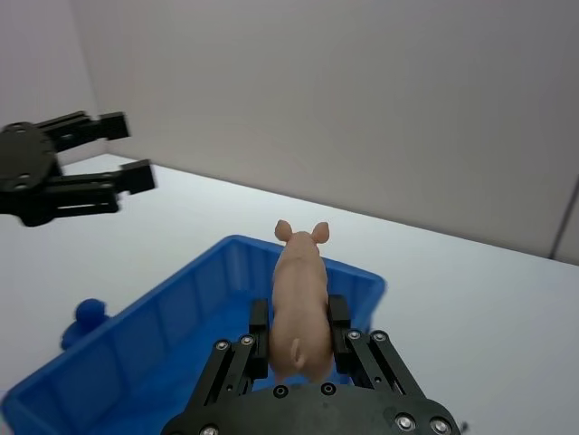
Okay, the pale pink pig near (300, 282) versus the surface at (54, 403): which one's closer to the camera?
That's the pale pink pig near (300, 282).

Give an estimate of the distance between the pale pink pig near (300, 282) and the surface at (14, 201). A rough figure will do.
Around 16 centimeters.

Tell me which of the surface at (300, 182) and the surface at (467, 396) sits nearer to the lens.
The surface at (467, 396) is closer.

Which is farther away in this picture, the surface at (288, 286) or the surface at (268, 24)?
I'd go with the surface at (268, 24).

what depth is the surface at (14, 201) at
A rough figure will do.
The surface at (14, 201) sits about 19 centimeters away.

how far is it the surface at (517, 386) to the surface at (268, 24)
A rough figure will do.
My estimate is 56 centimeters.

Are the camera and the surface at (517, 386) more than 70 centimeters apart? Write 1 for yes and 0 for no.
0

